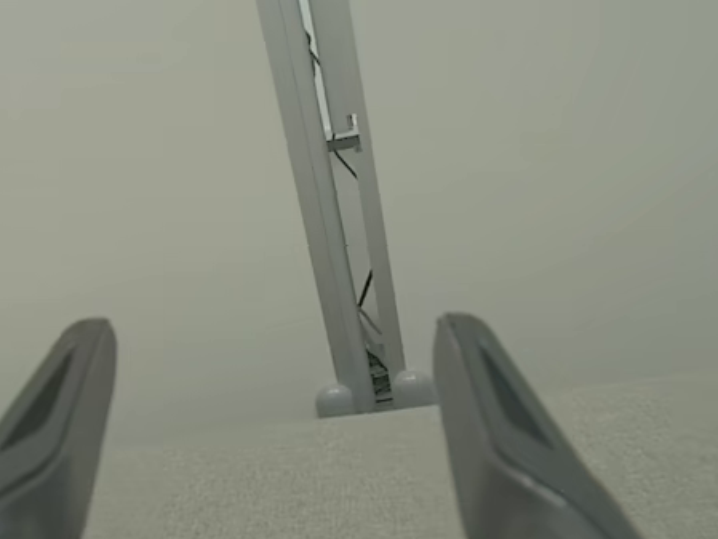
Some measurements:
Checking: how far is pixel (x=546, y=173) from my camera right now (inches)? ~27.9 in
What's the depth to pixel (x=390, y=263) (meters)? ~0.742 m
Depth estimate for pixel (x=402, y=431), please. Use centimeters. ~47.0 cm
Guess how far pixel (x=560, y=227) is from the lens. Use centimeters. ~72.5 cm
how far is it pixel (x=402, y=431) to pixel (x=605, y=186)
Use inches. ~13.7 in
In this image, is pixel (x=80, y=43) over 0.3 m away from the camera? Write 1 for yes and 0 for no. 1
